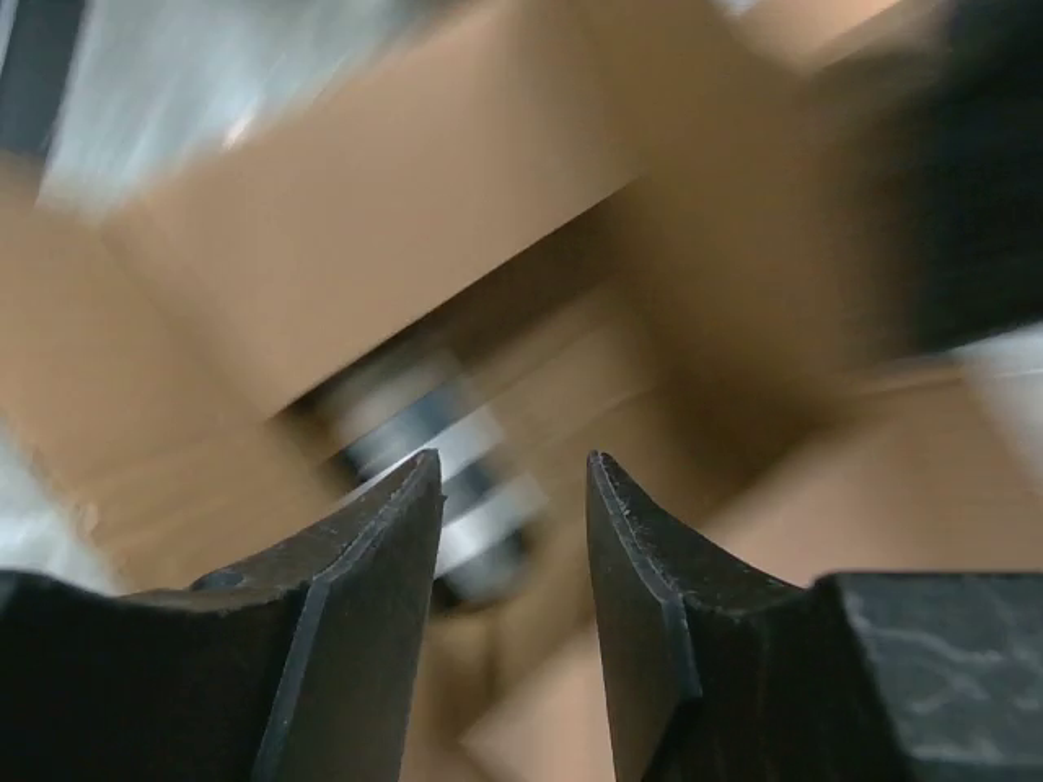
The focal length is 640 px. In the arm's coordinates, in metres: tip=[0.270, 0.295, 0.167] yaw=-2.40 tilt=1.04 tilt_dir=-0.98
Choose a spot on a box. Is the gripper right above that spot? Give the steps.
Box: at (598, 194)
Going straight down, the gripper lands at: (440, 473)
Offset right in the image ≈ 0.049 m
Offset up in the image ≈ 0.105 m
Image right, in the arm's axes = (cos(yaw), sin(yaw)) = (cos(-2.40), sin(-2.40)) = (-0.737, -0.675)
Image up, in the arm's axes = (-sin(yaw), cos(yaw)) = (0.675, -0.737)
Move = offset right × image right + offset up × image up = 0.049 × (-0.737, -0.675) + 0.105 × (0.675, -0.737) = (0.035, -0.110) m
Goal = tip + move = (0.270, 0.295) + (0.035, -0.110) = (0.305, 0.185) m
Distance to move = √(0.035² + (-0.110)²) = 0.115 m
Lined up (within 0.02 m)? 0.115 ≥ 0.02, so no
